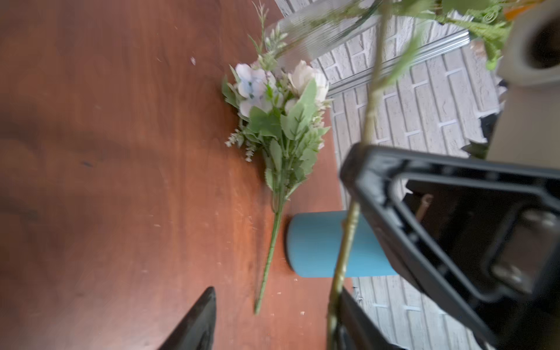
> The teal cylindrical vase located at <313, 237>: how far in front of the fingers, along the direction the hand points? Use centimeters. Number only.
16.3
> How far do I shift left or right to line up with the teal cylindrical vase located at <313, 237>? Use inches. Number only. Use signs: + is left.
-2.4
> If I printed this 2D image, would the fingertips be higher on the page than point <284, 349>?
yes
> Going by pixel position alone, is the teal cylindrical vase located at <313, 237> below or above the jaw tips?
above
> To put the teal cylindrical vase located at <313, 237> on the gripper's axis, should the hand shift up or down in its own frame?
down
